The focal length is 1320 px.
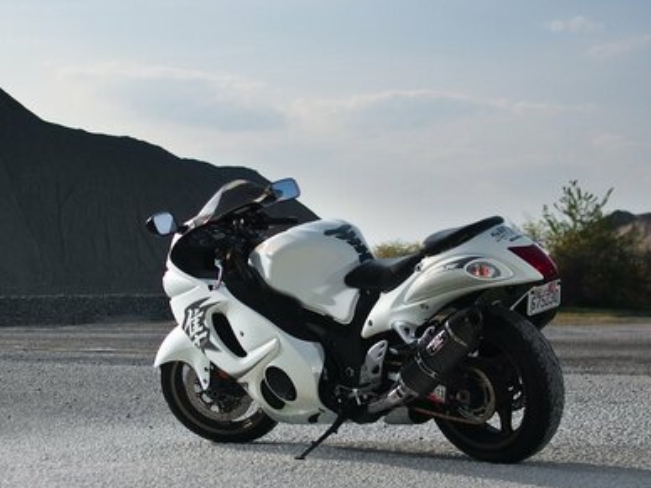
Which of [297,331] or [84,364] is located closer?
[297,331]

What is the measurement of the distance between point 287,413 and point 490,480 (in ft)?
4.78

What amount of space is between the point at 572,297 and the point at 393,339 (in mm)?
49250

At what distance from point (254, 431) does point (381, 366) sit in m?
1.18

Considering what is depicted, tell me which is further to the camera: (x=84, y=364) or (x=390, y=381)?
(x=84, y=364)

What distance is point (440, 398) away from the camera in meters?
7.20

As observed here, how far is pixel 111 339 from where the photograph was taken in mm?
25693

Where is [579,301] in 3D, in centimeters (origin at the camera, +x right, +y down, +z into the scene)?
(1060, 238, 5528)

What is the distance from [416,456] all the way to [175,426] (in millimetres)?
2356

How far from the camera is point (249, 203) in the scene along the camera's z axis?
26.6 feet

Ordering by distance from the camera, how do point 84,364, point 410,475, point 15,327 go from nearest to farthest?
1. point 410,475
2. point 84,364
3. point 15,327

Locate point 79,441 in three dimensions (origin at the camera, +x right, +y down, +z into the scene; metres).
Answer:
(-1.61, 1.30, 8.63)

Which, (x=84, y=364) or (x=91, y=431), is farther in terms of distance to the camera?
(x=84, y=364)

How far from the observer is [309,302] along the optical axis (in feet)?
25.2

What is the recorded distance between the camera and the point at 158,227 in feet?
27.6

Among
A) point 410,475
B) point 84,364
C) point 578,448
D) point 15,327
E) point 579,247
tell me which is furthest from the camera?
point 579,247

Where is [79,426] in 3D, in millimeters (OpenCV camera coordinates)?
(-1798, 1337, 9616)

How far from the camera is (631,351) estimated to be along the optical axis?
21.0 metres

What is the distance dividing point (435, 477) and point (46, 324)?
106ft

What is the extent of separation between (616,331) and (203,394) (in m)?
23.7

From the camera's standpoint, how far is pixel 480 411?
23.6ft

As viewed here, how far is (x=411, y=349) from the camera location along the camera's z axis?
7.17 meters

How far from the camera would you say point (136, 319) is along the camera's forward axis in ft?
139
